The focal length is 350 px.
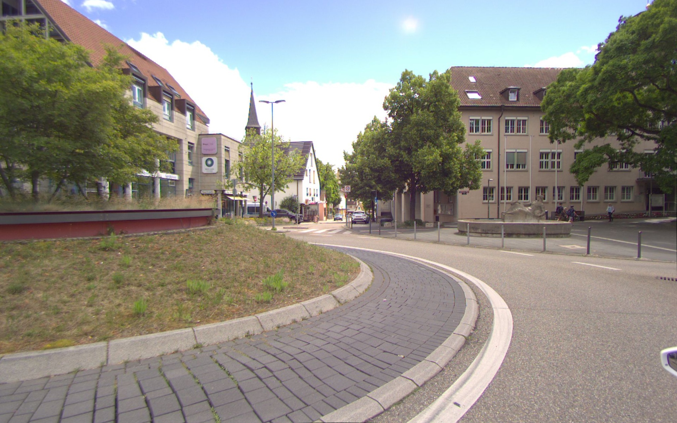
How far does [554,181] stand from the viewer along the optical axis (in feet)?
121

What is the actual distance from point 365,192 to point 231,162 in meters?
20.8

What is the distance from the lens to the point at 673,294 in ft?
21.6

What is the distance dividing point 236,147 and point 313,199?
18852mm

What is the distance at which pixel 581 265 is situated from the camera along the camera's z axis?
9916 millimetres

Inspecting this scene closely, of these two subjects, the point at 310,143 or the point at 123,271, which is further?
the point at 310,143

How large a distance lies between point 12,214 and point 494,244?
15535 mm

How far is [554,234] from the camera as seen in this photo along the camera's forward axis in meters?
18.0

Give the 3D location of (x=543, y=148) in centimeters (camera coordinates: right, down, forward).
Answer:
(2150, -670, 3679)

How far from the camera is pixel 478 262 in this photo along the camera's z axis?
397 inches

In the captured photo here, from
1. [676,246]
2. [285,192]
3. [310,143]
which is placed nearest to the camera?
[676,246]

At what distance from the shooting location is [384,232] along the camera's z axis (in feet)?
70.0

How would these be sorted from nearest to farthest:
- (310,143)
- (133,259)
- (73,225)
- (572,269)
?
(133,259), (73,225), (572,269), (310,143)

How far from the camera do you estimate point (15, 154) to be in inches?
216

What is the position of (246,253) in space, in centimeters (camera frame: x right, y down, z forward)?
(-174, 71, 642)

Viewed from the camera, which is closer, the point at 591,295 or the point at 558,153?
the point at 591,295

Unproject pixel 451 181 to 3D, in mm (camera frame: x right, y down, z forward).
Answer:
(8663, -2435, 27283)

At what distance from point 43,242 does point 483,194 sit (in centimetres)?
3797

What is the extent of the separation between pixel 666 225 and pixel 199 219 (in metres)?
29.2

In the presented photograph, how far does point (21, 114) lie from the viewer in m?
5.80

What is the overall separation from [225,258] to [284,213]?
36.0m

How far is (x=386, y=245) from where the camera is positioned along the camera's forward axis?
1406 centimetres

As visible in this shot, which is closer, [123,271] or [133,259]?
[123,271]
